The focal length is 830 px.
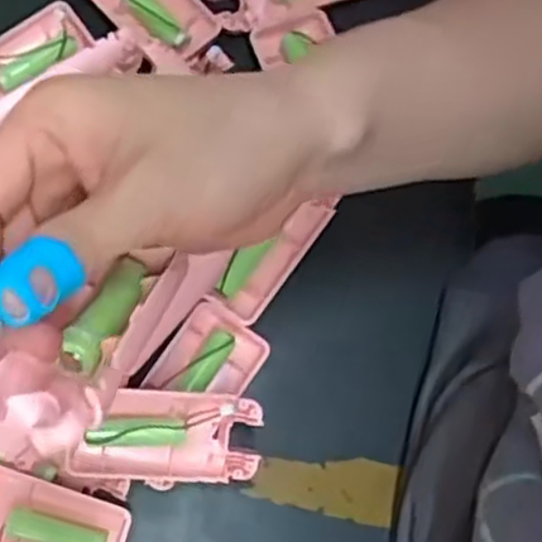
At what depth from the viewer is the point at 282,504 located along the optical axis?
42.8cm

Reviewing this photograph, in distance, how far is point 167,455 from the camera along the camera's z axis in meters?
0.409

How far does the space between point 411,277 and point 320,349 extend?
0.059 metres

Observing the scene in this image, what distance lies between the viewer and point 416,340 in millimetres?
442

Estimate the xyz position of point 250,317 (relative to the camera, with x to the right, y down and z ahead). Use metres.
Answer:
(-0.012, 0.025, 0.439)

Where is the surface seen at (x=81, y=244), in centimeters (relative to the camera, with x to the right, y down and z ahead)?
(-5.5, -0.8, 23.8)

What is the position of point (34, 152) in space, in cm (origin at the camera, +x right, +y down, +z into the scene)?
(-7.0, -3.5, 24.1)

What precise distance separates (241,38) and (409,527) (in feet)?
0.910

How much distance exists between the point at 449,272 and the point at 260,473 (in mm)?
141

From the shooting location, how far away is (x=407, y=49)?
30.0cm

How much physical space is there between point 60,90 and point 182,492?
24.7 centimetres

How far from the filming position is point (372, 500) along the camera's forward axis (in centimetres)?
43.4

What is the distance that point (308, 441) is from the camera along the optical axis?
43.9 cm

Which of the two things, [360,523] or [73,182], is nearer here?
[73,182]

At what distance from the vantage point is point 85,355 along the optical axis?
0.248m

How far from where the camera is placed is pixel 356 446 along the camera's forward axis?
1.442 feet

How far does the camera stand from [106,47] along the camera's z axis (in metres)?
0.438

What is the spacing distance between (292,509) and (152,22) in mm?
281

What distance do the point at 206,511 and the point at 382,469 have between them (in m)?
0.093

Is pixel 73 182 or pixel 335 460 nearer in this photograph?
pixel 73 182
